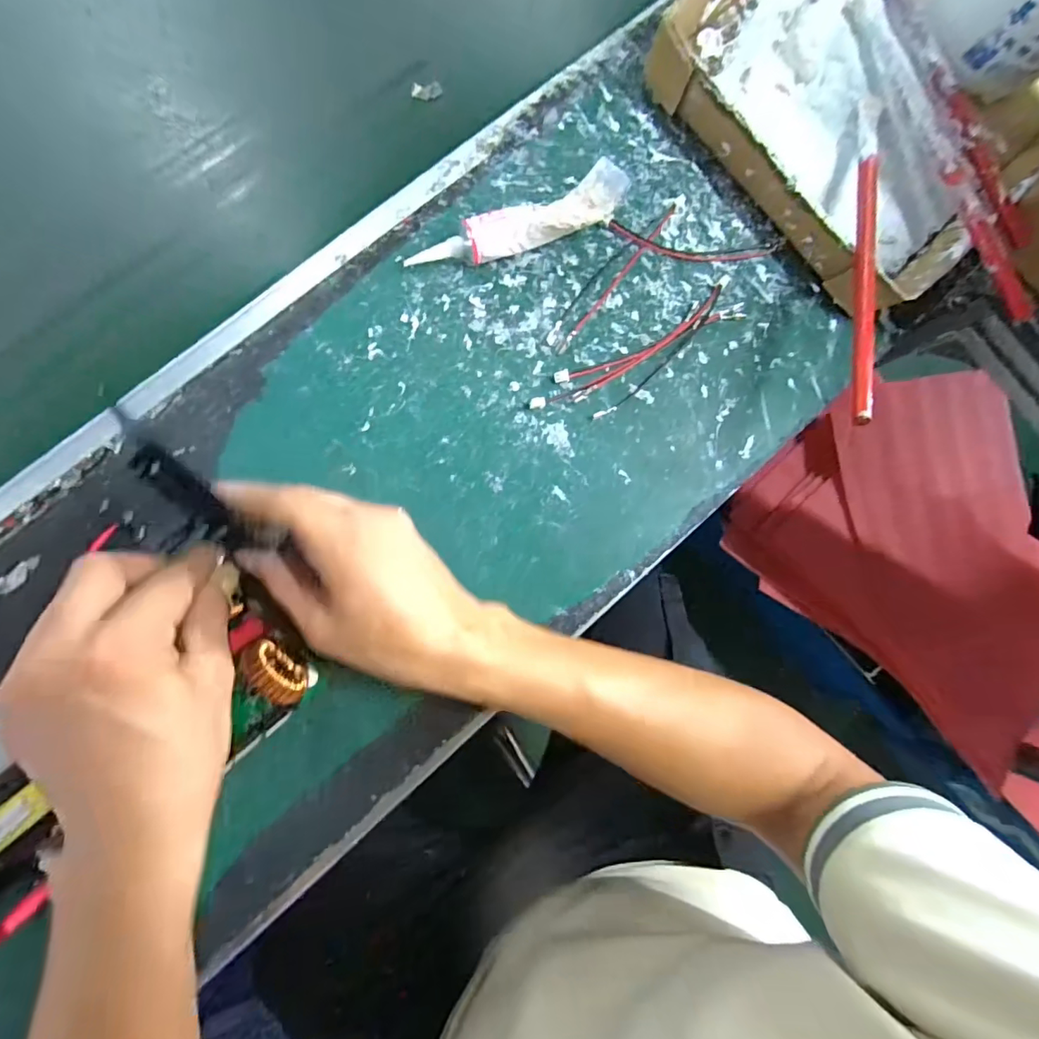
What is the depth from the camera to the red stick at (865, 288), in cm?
31.1
